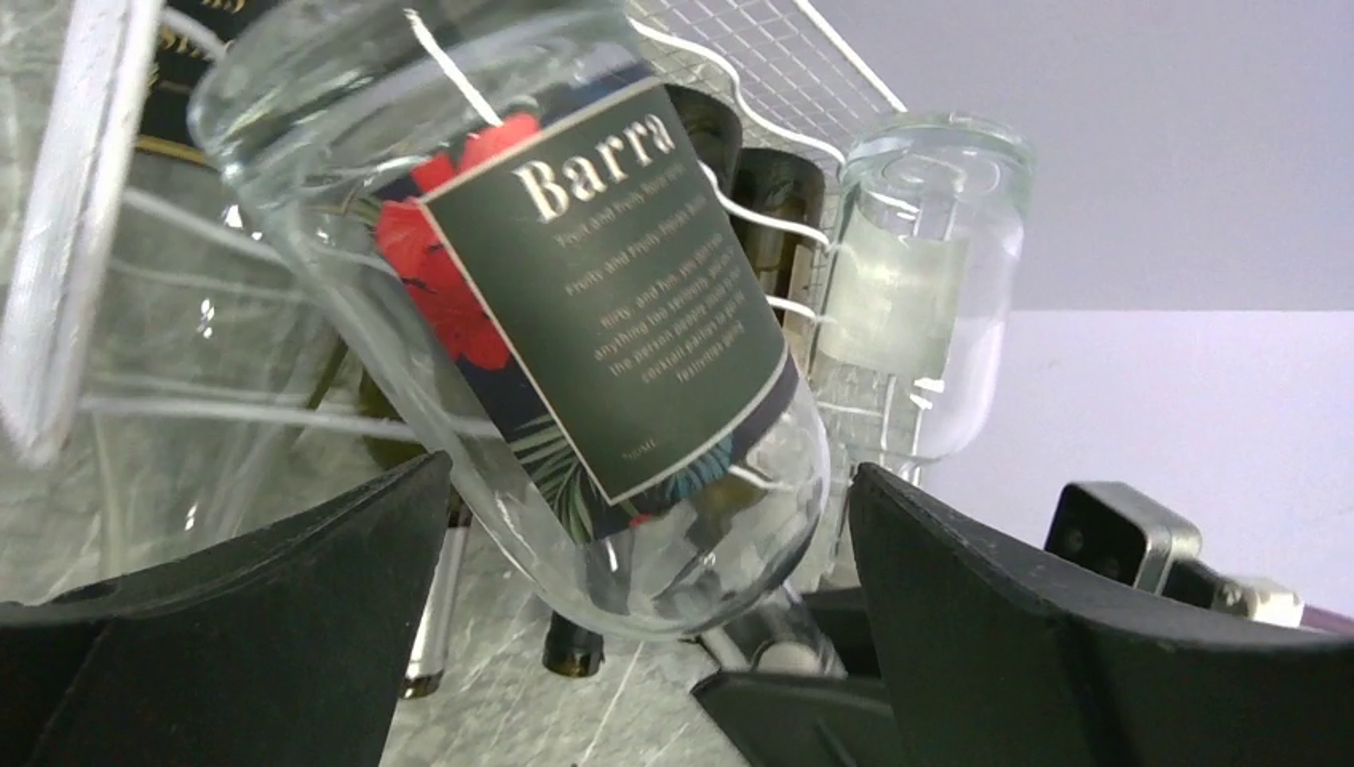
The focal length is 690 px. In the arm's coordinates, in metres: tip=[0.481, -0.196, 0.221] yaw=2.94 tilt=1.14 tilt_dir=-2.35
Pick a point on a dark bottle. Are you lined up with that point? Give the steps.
Dark bottle: at (570, 655)
Going straight down, the gripper lands at: (289, 421)
Gap right in the picture ≈ 0.114 m
Gap up in the picture ≈ -0.119 m
Picture right, in the arm's axes = (cos(yaw), sin(yaw)) = (cos(2.94), sin(2.94)) = (-0.980, 0.200)
Picture up, in the arm's axes = (-sin(yaw), cos(yaw)) = (-0.200, -0.980)
Move = gap right × picture right + gap up × picture up = 0.114 × (-0.980, 0.200) + (-0.119) × (-0.200, -0.980) = (-0.088, 0.139) m
New position = tip + move = (0.481, -0.196) + (-0.088, 0.139) = (0.393, -0.057) m
Length of the move = √((-0.088)² + 0.139²) = 0.165 m
Lined up (within 0.02 m)? 0.165 ≥ 0.02, so no
